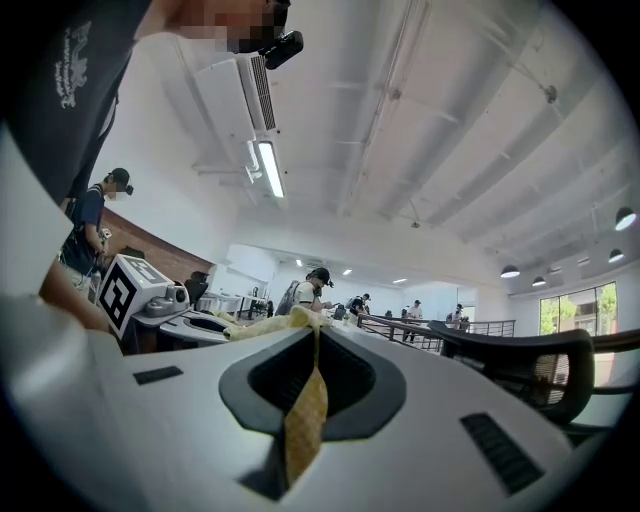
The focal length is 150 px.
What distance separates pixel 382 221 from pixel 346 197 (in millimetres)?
1449

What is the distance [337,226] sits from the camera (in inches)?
163.09

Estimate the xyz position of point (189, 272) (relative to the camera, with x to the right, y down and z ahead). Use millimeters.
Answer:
(-2988, 401, 2811)

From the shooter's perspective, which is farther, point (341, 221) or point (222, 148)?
point (341, 221)

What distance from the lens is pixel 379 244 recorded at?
4054 millimetres

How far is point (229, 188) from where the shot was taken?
3.468 metres

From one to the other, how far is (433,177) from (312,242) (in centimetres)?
326.8

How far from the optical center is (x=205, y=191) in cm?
274.5

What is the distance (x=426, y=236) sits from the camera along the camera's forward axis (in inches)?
158.59

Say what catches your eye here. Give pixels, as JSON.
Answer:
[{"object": "yellow strip", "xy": [306, 414]}]

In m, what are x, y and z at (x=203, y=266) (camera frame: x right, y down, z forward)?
(-2.920, 0.288, 3.227)

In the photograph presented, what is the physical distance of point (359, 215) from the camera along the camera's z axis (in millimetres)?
4165

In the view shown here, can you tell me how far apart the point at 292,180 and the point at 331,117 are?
1681 millimetres

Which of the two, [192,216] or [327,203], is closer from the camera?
[192,216]

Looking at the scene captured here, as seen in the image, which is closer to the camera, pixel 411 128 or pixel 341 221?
pixel 411 128

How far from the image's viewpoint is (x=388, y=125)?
1826 millimetres

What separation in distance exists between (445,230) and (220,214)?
6.561 meters

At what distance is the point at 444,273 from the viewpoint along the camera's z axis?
3.849 meters
